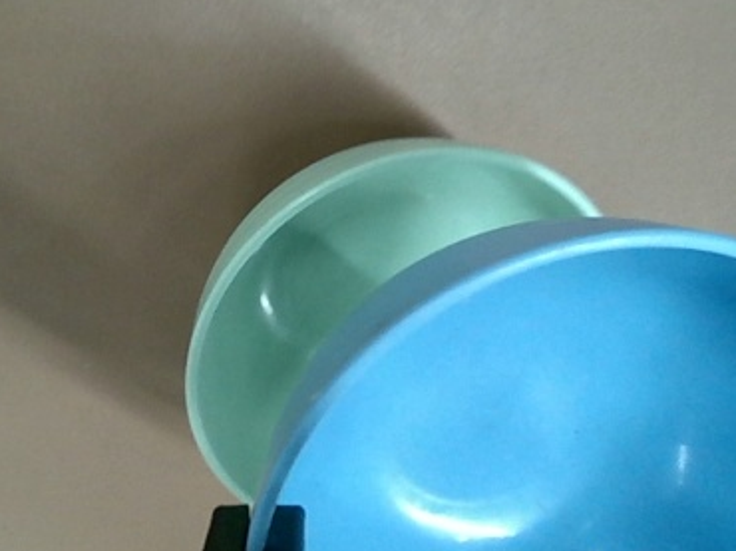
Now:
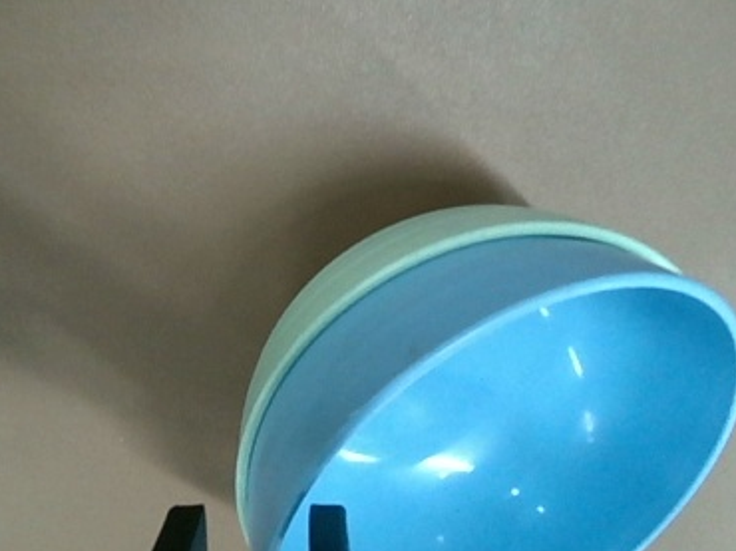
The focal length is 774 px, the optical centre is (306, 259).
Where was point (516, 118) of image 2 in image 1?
[446, 67]
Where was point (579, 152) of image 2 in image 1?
[506, 99]
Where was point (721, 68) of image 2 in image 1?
[634, 23]
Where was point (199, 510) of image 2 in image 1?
on the gripper
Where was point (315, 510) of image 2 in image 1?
on the gripper
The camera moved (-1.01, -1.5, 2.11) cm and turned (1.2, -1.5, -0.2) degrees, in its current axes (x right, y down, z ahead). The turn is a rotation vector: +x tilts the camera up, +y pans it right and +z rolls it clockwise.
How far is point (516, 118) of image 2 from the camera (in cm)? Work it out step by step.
Same point in image 1: (446, 67)
Lens distortion: small
Corrected for the turn = (446, 67) rotated by (-1.2, 1.5, 0.2) degrees = (467, 84)
Shift in x = 467 − 516 = -49 px
Pixels from centre = 467 − 306 = 161 px
Depth = (focal length × move right − pixels from centre × move ahead) / shift = (774 × (-1.01) − 161 × 2.11) / (-49) = (-781.74 − 339.71) / (-49) = -1121.45 / (-49) = 22.9 cm
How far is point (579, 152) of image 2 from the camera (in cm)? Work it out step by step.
Same point in image 1: (506, 99)
Lens distortion: small
Corrected for the turn = (506, 99) rotated by (-1.2, 1.5, 0.2) degrees = (527, 115)
Shift in x = 527 − 579 = -52 px
Pixels from centre = 527 − 306 = 221 px
Depth = (focal length × move right − pixels from centre × move ahead) / shift = (774 × (-1.01) − 221 × 2.11) / (-52) = (-781.74 − 466.31) / (-52) = -1248.05 / (-52) = 24.0 cm
